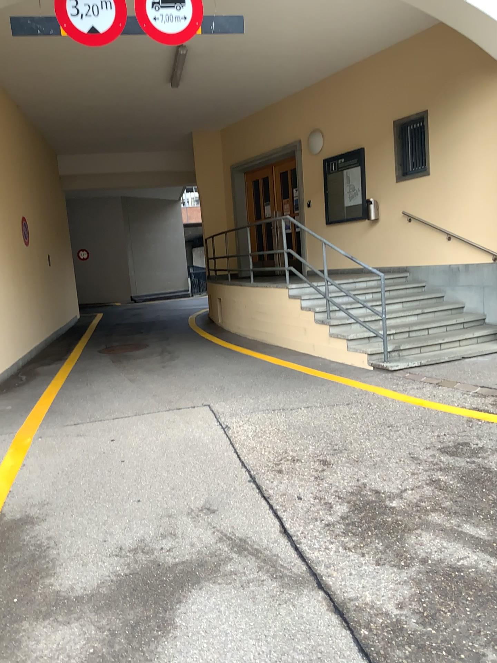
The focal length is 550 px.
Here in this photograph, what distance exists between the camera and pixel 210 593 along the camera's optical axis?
253 cm

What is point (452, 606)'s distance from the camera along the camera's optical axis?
2.31m

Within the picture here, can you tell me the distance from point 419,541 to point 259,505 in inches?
37.4

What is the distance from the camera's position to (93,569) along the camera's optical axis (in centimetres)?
278

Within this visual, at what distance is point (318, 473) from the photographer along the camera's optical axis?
3.66 meters

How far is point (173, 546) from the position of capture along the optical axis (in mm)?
2928

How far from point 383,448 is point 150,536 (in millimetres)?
1830

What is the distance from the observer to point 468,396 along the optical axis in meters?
4.97

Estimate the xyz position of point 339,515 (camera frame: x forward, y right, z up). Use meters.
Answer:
(3.10, 0.52, -1.08)

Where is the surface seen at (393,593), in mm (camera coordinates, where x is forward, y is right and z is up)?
(2428, 644, -1185)

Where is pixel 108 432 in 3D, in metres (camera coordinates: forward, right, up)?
(4.72, -1.19, -0.93)

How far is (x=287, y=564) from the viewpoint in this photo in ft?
8.82

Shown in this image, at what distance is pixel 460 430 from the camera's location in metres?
4.28

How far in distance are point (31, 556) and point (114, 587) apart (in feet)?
1.99

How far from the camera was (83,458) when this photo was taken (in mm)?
4191
